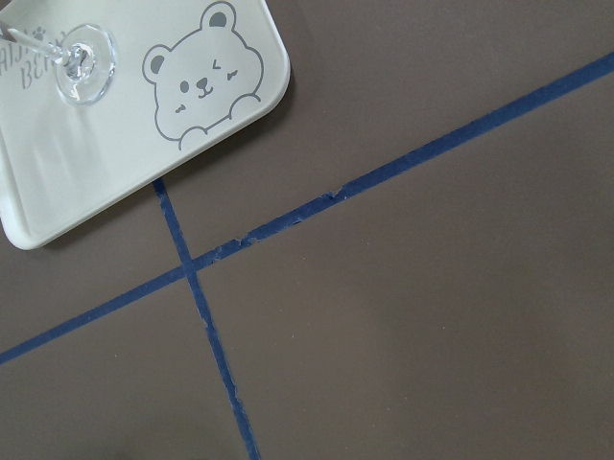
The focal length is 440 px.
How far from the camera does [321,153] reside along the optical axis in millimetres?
310

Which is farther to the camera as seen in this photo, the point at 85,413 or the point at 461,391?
the point at 85,413

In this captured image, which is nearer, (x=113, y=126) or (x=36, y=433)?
(x=113, y=126)

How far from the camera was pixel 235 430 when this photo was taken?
33.3 centimetres

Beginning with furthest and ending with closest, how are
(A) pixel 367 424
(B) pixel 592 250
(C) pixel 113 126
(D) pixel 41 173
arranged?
(D) pixel 41 173, (C) pixel 113 126, (A) pixel 367 424, (B) pixel 592 250

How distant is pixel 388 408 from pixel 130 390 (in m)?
0.216

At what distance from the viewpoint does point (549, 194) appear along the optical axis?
0.849 feet

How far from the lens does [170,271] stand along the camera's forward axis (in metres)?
0.357

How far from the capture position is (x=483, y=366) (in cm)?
27.1

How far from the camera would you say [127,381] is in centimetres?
37.2

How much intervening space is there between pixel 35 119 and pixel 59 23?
0.296ft

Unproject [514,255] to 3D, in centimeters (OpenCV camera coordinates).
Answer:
(12.3, 1.6, 26.5)

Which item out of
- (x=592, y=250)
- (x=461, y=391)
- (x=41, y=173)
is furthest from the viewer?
(x=41, y=173)

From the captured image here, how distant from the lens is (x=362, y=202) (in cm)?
30.0

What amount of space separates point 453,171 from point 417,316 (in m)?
0.095

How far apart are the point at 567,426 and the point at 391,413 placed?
0.102 m

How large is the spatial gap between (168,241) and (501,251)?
0.246m

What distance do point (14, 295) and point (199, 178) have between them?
23.4 centimetres

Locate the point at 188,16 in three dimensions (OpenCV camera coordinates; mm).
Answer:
(-95, -168, 350)

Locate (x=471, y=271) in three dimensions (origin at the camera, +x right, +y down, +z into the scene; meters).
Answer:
(0.101, 0.027, 0.274)

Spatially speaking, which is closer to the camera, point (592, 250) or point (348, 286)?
point (592, 250)

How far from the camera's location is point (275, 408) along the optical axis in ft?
1.055

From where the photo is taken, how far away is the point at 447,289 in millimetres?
279
